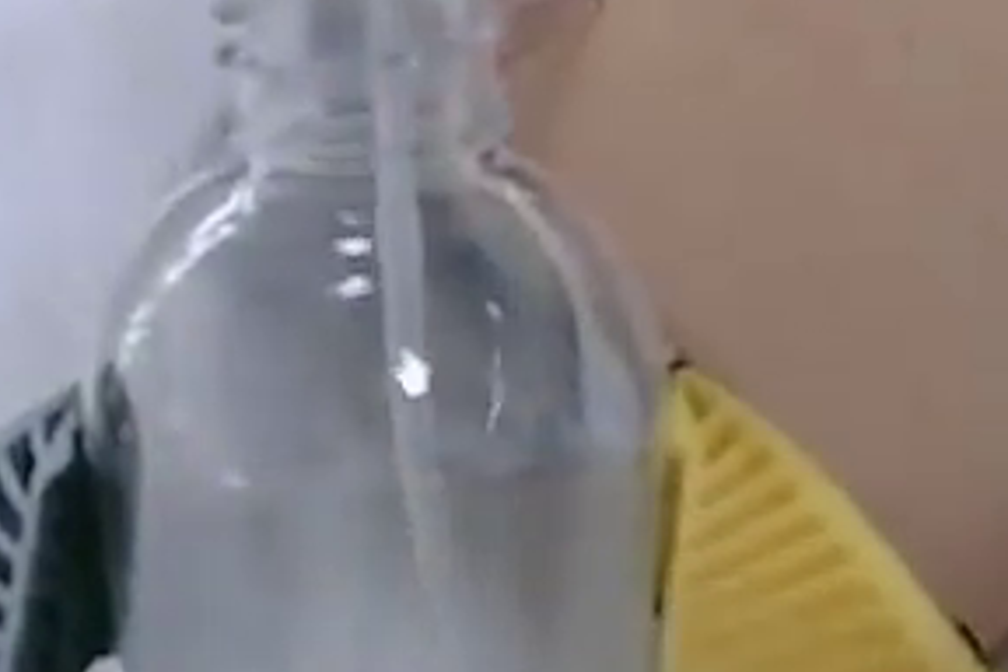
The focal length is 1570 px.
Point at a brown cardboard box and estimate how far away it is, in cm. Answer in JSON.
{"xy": [978, 113], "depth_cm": 20.9}
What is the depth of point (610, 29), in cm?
23.5
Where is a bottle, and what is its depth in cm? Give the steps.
Location: (386, 642)
Edge pixels: (106, 456), (649, 456)
Size in the image = 649 - 106 = 543 px
Real size ≈ 4.8 cm
Distance = focal length × real size / size in the image = 1570 × 4.8 / 543 = 13.9 cm
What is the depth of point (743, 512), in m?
0.133
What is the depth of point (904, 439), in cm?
19.3
